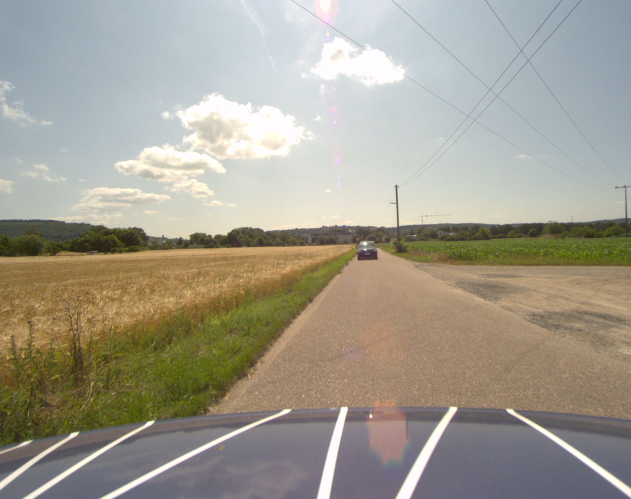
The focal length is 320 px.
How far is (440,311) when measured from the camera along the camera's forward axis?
758 cm

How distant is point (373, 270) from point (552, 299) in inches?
422

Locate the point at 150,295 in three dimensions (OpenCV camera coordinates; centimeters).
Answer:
(-416, 115, 870)

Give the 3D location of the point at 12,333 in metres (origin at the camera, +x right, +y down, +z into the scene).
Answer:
(-4.50, 1.26, 5.33)

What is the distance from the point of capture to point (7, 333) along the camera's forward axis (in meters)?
5.21

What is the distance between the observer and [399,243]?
37.8 meters

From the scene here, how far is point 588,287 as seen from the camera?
10.4 meters

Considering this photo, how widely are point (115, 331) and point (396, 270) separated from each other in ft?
49.3

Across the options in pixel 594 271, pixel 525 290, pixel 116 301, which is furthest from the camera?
pixel 594 271

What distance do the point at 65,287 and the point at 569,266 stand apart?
21.9m

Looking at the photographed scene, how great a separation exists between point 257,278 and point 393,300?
5260 mm

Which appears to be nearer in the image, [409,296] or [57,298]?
[57,298]

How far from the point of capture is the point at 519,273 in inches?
583

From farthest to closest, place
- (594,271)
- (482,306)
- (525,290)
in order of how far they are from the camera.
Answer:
(594,271), (525,290), (482,306)

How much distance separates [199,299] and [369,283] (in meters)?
7.23

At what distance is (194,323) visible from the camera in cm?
671

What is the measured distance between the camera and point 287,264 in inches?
738

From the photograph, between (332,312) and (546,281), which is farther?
(546,281)

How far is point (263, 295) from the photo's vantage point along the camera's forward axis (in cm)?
972

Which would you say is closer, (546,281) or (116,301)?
(116,301)

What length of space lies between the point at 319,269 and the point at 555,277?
465 inches

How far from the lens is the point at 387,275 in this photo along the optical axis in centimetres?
1601

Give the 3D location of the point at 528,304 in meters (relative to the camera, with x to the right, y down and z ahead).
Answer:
(5.67, 1.45, 8.07)
